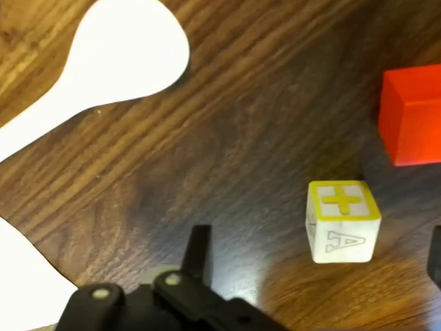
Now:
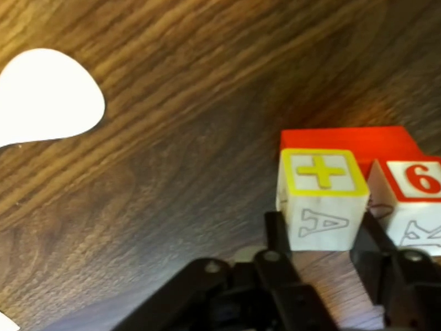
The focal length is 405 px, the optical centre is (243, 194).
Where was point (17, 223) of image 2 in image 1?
[98, 198]
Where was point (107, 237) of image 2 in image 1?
[189, 209]
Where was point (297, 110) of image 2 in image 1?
[406, 43]
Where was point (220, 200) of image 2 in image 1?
[311, 160]
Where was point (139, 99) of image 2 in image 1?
[224, 46]
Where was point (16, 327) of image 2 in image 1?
hidden
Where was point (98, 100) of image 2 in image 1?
[182, 47]
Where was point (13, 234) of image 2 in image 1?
[94, 210]
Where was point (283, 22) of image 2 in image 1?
out of view
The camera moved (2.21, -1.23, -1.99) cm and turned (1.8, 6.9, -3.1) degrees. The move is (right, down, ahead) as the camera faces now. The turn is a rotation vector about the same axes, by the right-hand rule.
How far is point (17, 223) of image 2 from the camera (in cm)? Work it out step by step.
Same point in image 1: (98, 198)
Lens distortion: small
Corrected for the turn = (98, 198) rotated by (-1.8, -6.9, 3.1) degrees = (40, 202)
Parallax in x = 40 − 17 = 23 px
Pixels from centre = 40 − 243 = -203 px
Depth = (focal length × move right − pixels from centre × move ahead) / parallax = (405 × 2.21 − (-203) × (-1.99)) / 23 = (895.05 − 403.97) / 23 = 491.08 / 23 = 21.4 cm
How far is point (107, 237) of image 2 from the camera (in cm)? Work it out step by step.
Same point in image 1: (189, 209)
Lens distortion: small
Corrected for the turn = (189, 209) rotated by (-1.8, -6.9, 3.1) degrees = (137, 218)
Parallax in x = 137 − 107 = 30 px
Pixels from centre = 137 − 243 = -106 px
Depth = (focal length × move right − pixels from centre × move ahead) / parallax = (405 × 2.21 − (-106) × (-1.99)) / 30 = (895.05 − 210.94) / 30 = 684.11 / 30 = 22.8 cm
